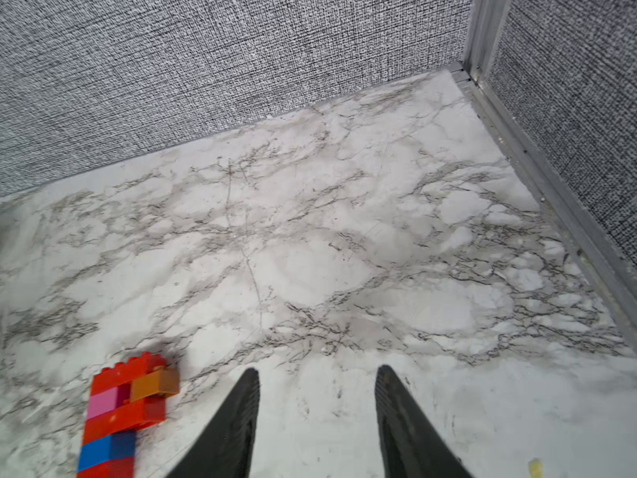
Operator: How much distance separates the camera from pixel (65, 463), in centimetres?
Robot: 29 cm from the camera.
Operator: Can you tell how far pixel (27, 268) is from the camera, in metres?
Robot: 0.45 m.
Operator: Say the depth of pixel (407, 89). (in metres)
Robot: Looks like 0.44 m.
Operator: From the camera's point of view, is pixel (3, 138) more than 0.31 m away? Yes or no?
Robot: Yes
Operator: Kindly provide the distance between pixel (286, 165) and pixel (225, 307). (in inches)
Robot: It's about 9 in.
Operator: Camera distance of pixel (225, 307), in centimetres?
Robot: It's roughly 33 cm from the lens.
